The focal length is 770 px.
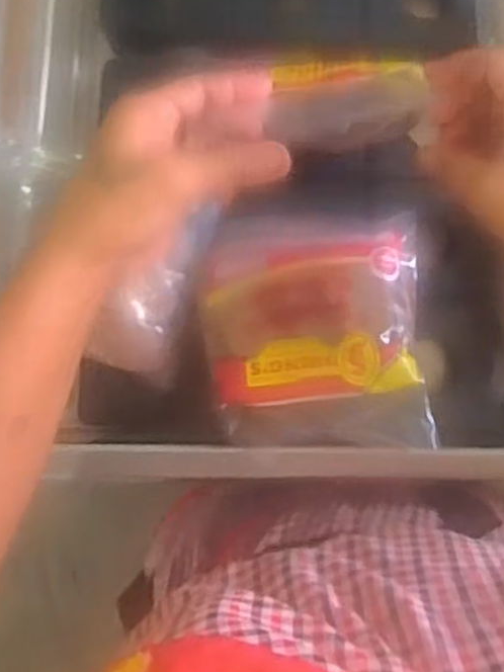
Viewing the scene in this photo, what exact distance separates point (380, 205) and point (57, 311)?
227 millimetres

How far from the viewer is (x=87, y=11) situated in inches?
21.82

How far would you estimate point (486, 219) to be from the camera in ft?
1.171

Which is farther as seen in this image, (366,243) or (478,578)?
(366,243)

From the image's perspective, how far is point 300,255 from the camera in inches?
19.34

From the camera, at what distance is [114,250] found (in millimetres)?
366

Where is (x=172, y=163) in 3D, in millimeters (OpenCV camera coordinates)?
(-37, -82, 363)

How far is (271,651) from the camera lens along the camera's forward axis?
26.8 cm

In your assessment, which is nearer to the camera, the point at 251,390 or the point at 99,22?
the point at 251,390

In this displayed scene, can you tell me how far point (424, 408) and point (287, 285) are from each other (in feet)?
0.372

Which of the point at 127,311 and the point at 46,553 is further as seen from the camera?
the point at 46,553

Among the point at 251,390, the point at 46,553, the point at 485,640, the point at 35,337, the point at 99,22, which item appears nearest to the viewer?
the point at 485,640

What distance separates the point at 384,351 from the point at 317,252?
0.079 meters

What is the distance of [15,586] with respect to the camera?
4.384 feet

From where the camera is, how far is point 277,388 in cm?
47.0

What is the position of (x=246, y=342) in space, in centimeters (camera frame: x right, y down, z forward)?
(-0.2, 0.3, 48.1)

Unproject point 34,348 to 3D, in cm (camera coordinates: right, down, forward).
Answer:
(-9.6, 0.4, 36.5)

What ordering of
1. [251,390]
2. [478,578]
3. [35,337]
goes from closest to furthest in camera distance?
[478,578] → [35,337] → [251,390]

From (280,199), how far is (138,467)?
0.616 feet

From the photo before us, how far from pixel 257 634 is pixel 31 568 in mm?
1152

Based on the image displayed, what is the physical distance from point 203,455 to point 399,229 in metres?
0.187

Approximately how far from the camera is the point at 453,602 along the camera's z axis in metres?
0.314

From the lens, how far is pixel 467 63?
1.175 ft
